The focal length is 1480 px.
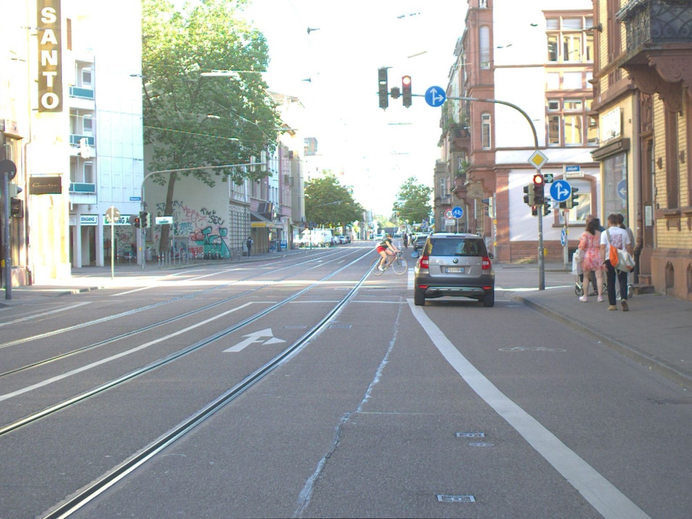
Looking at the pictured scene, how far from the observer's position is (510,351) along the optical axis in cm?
1948

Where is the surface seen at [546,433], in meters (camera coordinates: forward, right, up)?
(12.01, 1.63, -1.40)

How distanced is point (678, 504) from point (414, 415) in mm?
4588

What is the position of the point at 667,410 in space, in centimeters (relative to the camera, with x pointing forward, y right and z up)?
(1347, 292, -136)

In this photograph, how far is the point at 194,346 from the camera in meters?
21.4

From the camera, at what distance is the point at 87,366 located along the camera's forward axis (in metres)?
19.0

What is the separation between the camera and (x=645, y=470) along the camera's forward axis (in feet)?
33.4

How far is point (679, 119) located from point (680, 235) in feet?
7.91

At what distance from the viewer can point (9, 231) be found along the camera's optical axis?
1822 inches

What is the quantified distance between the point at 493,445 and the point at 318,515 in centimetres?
297

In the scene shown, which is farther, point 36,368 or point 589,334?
point 589,334

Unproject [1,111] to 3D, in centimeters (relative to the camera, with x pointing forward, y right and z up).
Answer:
(4458, -1038, 441)

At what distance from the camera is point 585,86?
239ft

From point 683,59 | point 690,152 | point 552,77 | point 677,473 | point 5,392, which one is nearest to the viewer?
point 677,473

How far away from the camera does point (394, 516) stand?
8783 millimetres

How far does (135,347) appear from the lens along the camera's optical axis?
21.5 m

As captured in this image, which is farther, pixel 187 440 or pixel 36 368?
pixel 36 368

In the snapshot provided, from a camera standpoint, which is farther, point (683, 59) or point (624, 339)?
point (683, 59)

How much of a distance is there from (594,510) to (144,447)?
4253 mm

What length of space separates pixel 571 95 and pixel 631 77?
1513 inches

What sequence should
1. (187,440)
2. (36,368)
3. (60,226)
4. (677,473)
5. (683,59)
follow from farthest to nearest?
1. (60,226)
2. (683,59)
3. (36,368)
4. (187,440)
5. (677,473)

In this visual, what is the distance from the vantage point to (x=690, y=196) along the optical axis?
29952mm

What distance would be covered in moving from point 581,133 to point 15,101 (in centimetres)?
3421
